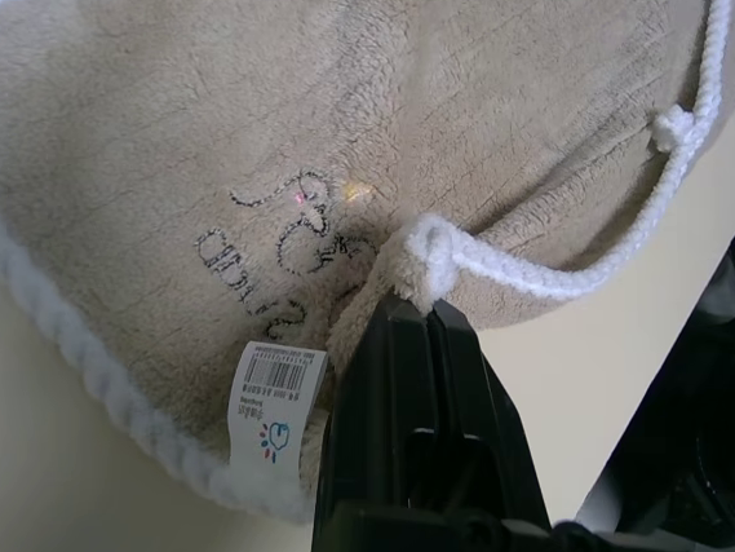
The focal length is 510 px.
larger camera distance the towel seen at (350, 140) or point (149, 217) = The towel seen at (350, 140).
the towel seen at (350, 140) → point (78, 217) length = 8.4 centimeters.
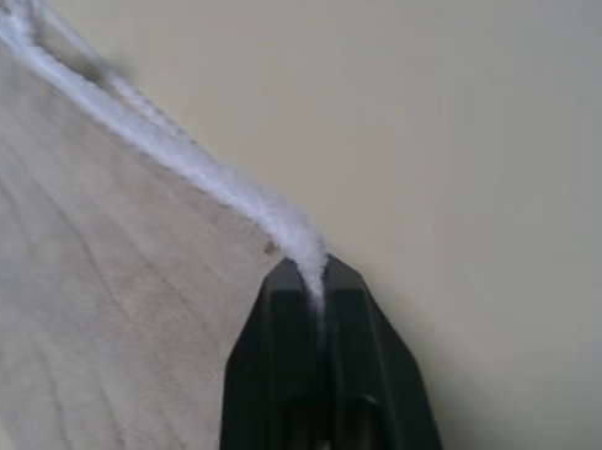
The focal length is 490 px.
larger camera distance point (510, 408) or point (558, 80) = Point (558, 80).
point (198, 91) → point (286, 54) length = 3.6 centimeters.
